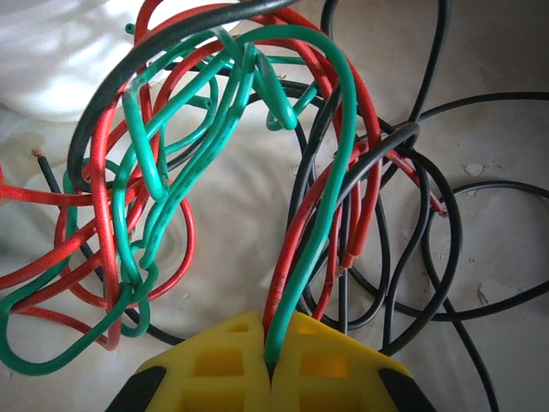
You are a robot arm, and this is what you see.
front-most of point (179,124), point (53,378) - point (53,378)
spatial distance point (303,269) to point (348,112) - 4 cm
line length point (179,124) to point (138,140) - 9 cm
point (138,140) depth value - 7 cm
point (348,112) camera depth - 7 cm
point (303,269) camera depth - 7 cm
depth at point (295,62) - 16 cm
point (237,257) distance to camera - 14 cm
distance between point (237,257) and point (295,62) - 10 cm
